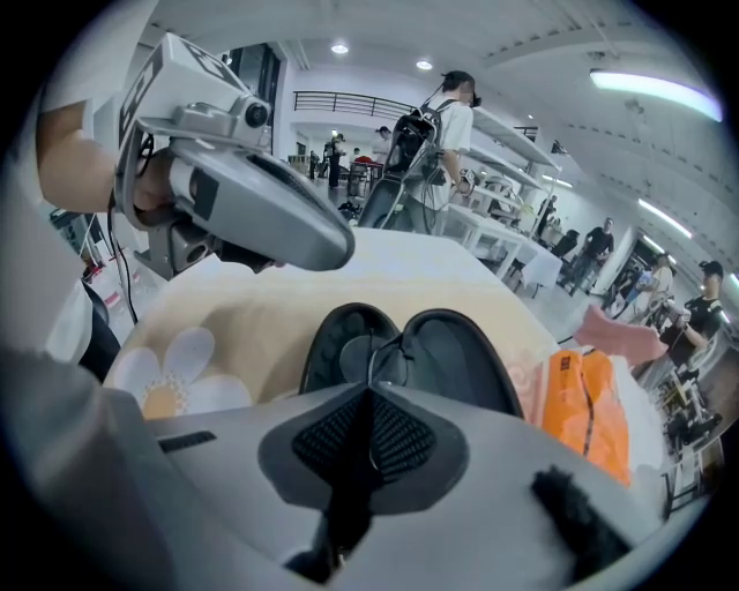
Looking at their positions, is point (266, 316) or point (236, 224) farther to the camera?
point (266, 316)

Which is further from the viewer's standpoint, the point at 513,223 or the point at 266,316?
the point at 513,223

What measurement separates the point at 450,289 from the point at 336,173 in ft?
15.672

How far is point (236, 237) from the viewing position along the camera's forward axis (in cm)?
7.0

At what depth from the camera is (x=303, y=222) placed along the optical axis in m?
0.072

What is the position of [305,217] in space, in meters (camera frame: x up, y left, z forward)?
(0.036, 0.031, 0.072)

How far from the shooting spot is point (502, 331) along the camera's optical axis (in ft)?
0.669

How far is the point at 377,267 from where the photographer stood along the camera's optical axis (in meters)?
0.283

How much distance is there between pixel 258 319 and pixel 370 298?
134 mm

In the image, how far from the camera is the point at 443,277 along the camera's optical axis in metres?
0.288

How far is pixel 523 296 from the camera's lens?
2.037 meters

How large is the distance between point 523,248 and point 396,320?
7.879 ft

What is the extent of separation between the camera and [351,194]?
139.31 inches

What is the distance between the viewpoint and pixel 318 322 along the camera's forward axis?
0.179 m

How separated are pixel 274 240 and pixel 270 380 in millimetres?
117

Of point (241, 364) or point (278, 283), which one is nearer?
point (241, 364)

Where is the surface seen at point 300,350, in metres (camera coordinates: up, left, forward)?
(-0.050, 0.067, 0.152)

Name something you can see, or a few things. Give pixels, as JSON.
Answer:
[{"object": "glasses", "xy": [360, 356]}]
